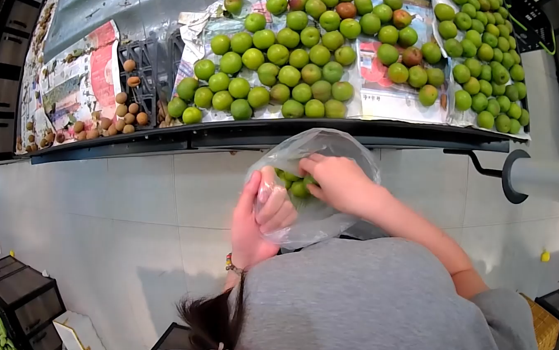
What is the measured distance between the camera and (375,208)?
1.034ft

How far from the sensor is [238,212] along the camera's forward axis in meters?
0.278

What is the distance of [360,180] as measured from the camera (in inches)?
13.06

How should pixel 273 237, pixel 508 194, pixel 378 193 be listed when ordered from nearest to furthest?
1. pixel 273 237
2. pixel 378 193
3. pixel 508 194

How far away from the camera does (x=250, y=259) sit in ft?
0.955

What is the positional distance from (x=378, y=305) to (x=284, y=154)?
0.210 m

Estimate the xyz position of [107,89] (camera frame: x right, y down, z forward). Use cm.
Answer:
(-39.7, -19.7, 46.4)

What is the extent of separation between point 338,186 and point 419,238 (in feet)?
0.437

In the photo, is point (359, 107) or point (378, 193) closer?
point (378, 193)

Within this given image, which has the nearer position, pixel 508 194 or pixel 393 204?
pixel 393 204

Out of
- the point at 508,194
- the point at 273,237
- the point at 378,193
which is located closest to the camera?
the point at 273,237

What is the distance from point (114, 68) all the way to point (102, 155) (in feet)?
0.916

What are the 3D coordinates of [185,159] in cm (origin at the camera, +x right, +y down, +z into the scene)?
(-58.7, -9.7, 151.0)

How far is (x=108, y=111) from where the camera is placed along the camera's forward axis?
479 millimetres

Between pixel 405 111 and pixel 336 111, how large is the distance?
12.1 cm

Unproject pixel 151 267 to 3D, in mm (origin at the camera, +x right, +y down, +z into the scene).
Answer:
(-947, 660, 1612)

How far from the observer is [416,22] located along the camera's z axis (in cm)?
37.1

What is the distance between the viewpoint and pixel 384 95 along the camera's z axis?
15.57 inches

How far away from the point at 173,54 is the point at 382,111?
1.336 feet

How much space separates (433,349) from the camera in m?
0.133

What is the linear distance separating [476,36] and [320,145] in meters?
0.398

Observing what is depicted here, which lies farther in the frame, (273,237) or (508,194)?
(508,194)

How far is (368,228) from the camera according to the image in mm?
396
